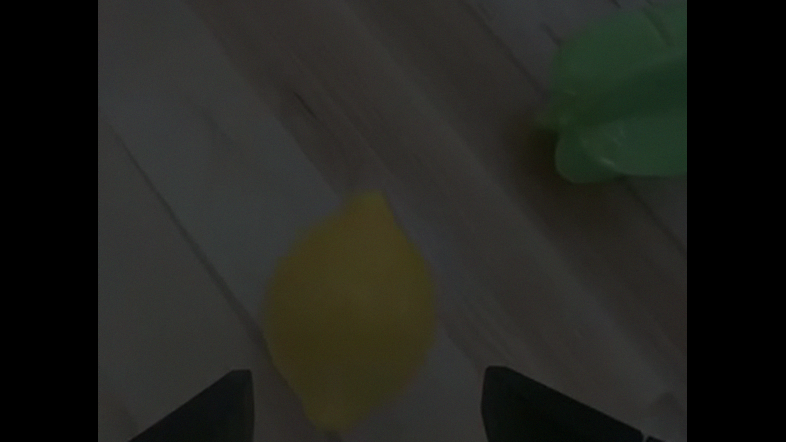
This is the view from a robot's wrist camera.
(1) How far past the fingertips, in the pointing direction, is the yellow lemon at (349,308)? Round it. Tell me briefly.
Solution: Something like 2 cm.
